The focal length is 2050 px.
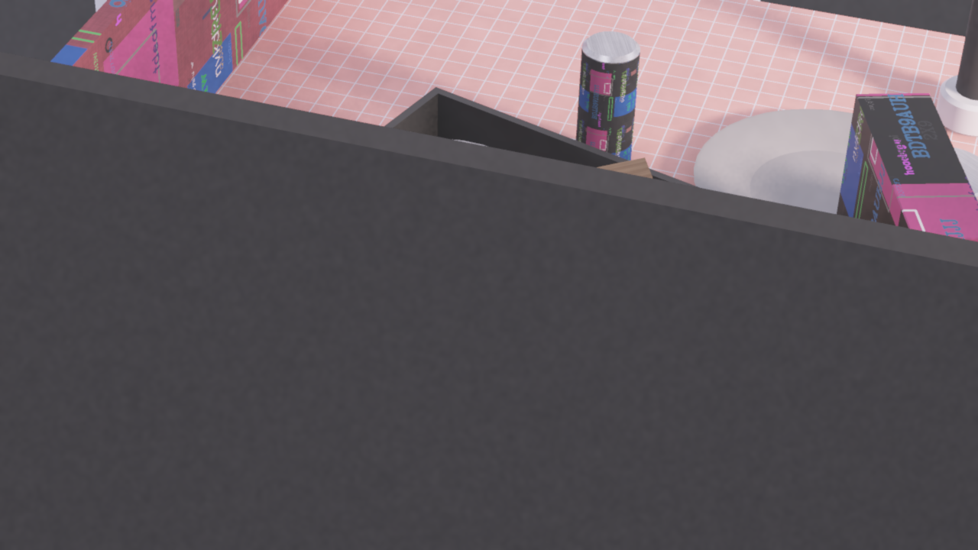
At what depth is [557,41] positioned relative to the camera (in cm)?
212.1

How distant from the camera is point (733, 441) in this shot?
104.1 centimetres

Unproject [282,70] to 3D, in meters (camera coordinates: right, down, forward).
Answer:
(-0.207, -0.205, 2.060)

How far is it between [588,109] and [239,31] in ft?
1.289

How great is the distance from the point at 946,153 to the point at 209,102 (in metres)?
0.631

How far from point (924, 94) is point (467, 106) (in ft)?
1.635

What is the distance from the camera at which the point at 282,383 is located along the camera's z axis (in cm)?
111.1

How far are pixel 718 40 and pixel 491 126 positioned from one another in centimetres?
36.3

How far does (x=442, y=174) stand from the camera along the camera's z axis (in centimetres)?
99.7

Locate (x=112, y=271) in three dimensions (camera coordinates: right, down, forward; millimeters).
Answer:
(-202, -2, 1100)

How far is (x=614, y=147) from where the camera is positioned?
1897mm

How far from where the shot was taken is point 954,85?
2008 mm

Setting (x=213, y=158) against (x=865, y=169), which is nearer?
(x=213, y=158)

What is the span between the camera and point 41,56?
12.008 ft

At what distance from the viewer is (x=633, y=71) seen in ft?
6.090

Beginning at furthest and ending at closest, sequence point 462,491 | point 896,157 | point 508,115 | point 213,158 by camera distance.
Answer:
point 508,115, point 896,157, point 462,491, point 213,158

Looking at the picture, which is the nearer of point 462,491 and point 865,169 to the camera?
point 462,491

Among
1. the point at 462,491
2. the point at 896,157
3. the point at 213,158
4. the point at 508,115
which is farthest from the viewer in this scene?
the point at 508,115

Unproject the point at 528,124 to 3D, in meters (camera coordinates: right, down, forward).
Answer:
(0.036, -0.136, 1.856)

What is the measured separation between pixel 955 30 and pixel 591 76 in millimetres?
2135

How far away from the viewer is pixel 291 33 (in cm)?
211.8

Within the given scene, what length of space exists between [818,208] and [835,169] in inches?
2.76
